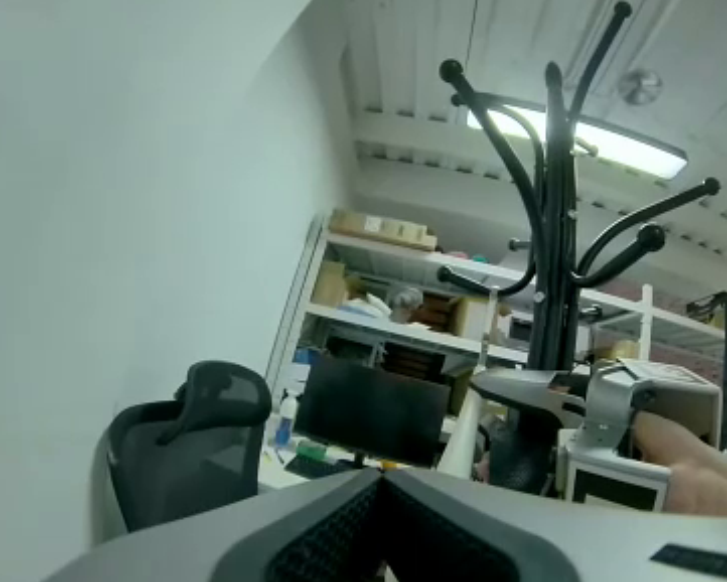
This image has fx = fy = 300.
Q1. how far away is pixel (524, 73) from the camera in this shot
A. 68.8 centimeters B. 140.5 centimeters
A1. B

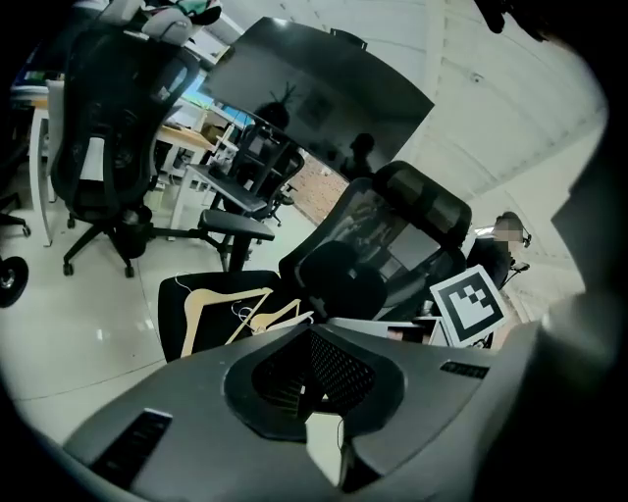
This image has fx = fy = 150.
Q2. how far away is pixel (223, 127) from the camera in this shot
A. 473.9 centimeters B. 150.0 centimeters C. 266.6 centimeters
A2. B

